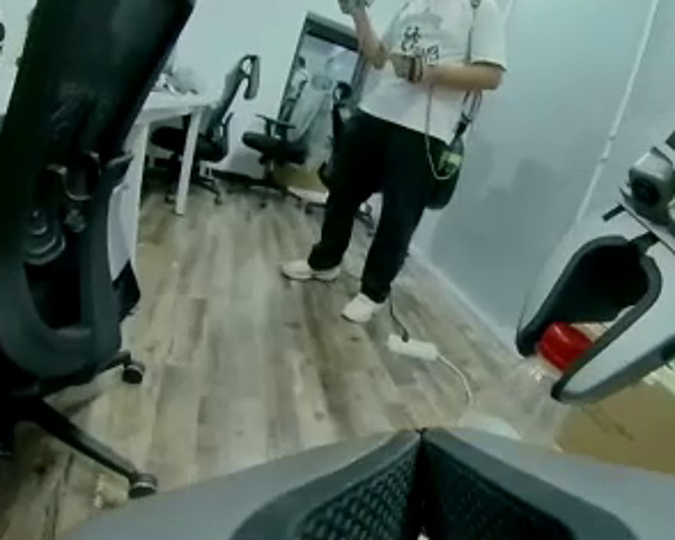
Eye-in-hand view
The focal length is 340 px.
Query: How far is the spot at pixel (306, 336) from me, looking through this camera? Give it in centimetres. Tell me briefly.
Result: 141 cm from the camera.
Query: How far is the spot at pixel (437, 226) from me, looking through this camera? Give it in centimetres. Tell me briefly.
Result: 249 cm from the camera.
Query: How far is the spot at pixel (549, 274) from me, looking through this camera? Give it in centimetres. Tell me briefly.
Result: 19 cm from the camera.
Query: How far is the spot at pixel (317, 12) from me, looking through this camera? Give it in centimetres. Tell me briefly.
Result: 274 cm from the camera.
Query: How far is the spot at pixel (414, 375) from me, looking through this camera? Give it in centimetres. Tell me briefly.
Result: 133 cm from the camera.
Query: How far is the spot at pixel (506, 168) from me, looking through this camera? Give it in centimetres. Tell me briefly.
Result: 185 cm from the camera.
Query: Range to the spot at pixel (262, 35)? Give it in centimetres. Tell me briefly.
Result: Somewhere near 274 cm.
